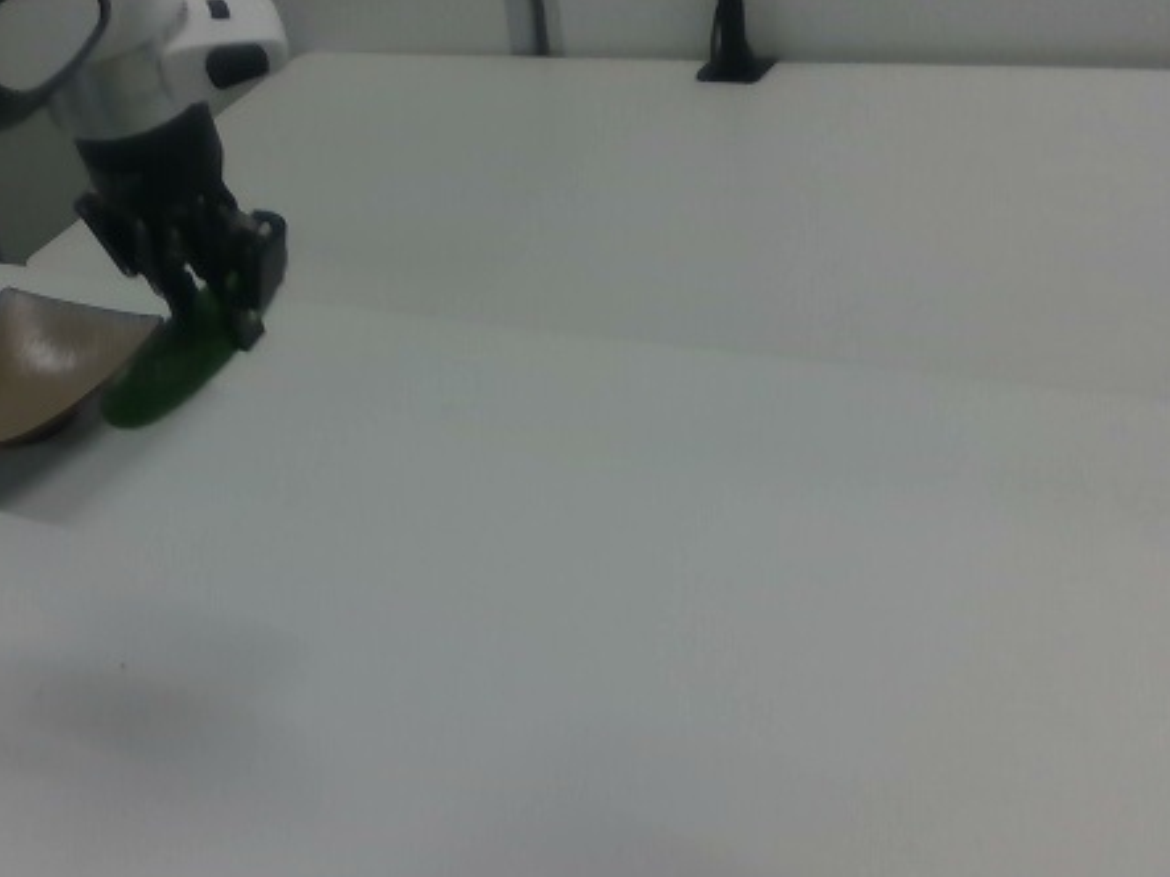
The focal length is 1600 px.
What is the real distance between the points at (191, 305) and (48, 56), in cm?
27.5
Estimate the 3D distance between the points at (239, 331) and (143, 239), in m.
0.080
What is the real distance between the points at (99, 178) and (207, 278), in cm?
8.9
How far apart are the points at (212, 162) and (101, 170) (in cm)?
6.0
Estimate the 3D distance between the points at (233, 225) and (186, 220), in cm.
2.9
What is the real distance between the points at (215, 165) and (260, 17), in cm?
8.8
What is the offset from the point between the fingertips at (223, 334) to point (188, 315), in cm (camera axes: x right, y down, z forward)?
-2.1, -1.1, 0.0
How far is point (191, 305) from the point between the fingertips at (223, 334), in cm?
2.6
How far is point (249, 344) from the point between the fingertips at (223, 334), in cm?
2.8
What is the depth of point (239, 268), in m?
0.938
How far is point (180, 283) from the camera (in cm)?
96.9
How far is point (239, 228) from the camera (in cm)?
88.8
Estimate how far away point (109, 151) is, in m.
0.841
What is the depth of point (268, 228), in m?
0.885
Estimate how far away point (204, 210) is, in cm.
88.1
